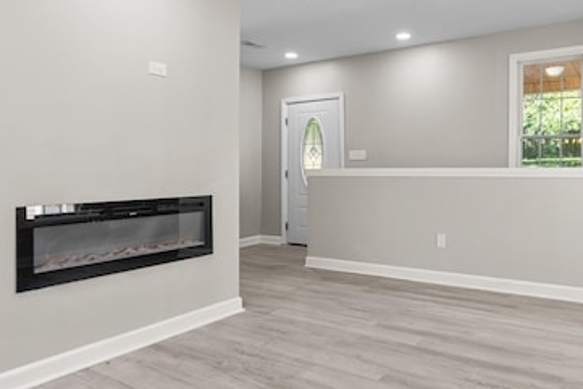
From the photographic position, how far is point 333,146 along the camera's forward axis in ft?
22.2

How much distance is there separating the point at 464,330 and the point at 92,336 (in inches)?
93.2

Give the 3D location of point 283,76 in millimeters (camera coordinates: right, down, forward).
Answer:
(-87, -1816, 7283)

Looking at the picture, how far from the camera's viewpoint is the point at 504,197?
4.22 meters

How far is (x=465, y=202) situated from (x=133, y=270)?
2.98 m

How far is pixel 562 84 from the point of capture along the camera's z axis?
4.83 metres

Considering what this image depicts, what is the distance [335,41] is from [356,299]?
10.7ft

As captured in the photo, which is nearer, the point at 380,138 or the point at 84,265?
the point at 84,265

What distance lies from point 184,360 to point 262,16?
3424mm

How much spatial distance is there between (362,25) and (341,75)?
154cm

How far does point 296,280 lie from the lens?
16.2ft

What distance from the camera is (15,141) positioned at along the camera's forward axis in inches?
106

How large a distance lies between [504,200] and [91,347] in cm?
346

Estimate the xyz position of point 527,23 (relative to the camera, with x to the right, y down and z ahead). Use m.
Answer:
(2.55, -1.85, 4.76)

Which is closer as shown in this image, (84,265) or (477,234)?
(84,265)

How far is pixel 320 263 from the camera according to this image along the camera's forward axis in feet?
18.1

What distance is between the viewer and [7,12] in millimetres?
2632

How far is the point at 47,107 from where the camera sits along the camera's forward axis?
2805 mm

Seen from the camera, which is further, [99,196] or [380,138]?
[380,138]

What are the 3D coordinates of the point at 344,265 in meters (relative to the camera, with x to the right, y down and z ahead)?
(0.62, 0.78, 5.32)

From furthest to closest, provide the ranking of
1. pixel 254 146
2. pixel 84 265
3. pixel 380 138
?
pixel 254 146, pixel 380 138, pixel 84 265

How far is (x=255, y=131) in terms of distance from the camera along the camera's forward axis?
748cm

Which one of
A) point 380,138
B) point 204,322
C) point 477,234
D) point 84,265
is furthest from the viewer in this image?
point 380,138
